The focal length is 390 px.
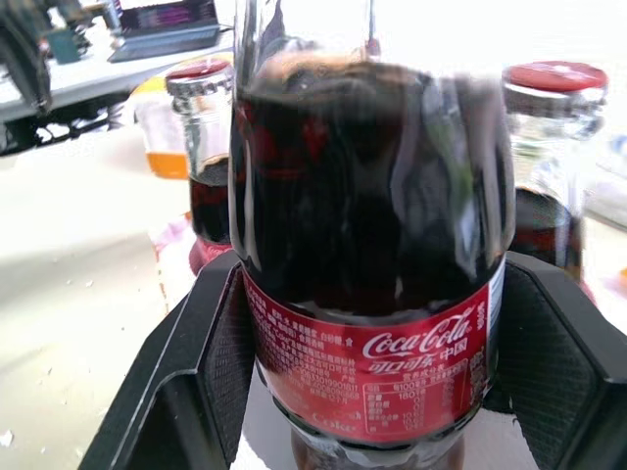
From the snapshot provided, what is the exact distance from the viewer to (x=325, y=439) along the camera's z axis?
0.073 meters

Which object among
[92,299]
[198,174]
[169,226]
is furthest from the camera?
[92,299]

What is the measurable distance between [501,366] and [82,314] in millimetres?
302

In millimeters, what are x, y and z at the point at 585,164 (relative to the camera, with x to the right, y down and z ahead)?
(84, -21, 117)

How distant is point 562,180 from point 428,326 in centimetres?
8.8

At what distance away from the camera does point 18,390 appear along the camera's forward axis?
9.65 inches

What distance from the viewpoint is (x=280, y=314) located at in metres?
0.064

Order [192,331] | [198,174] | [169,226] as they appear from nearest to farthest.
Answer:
[192,331] < [198,174] < [169,226]

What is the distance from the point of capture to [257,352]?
3.10 inches

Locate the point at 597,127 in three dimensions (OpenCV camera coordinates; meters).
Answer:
(0.083, -0.031, 0.111)

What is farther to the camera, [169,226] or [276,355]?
[169,226]

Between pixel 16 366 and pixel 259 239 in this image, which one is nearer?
pixel 259 239

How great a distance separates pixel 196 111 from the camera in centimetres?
15.6

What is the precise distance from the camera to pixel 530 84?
0.354ft

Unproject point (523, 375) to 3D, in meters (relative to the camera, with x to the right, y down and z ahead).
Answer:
(0.039, 0.026, 0.071)

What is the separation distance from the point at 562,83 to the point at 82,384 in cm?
28.8

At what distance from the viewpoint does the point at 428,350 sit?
0.060 m

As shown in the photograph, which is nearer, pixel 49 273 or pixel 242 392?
pixel 242 392

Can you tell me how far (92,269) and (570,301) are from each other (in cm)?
35.7

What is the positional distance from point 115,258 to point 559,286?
0.350 meters

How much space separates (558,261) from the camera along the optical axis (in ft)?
0.390

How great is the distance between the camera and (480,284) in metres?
0.060
